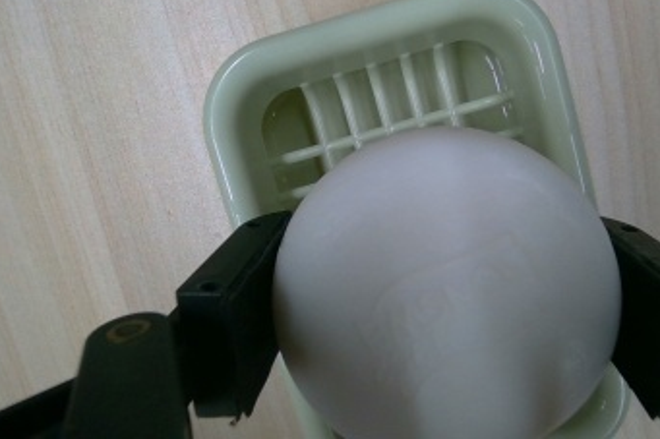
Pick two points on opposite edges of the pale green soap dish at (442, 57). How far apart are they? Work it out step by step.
Actual size ≈ 8.2 cm
Opposite edges: (206, 115), (567, 85)
Size in the image = sqrt((567 - 206)^2 + (115 - 85)^2) = 362 px
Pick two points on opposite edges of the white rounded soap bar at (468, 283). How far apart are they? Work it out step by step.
Actual size ≈ 5.7 cm
Opposite edges: (275, 283), (618, 283)
Size in the image = 618 - 275 = 343 px
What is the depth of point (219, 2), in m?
0.125
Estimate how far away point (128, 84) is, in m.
0.129
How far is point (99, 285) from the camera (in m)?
0.138
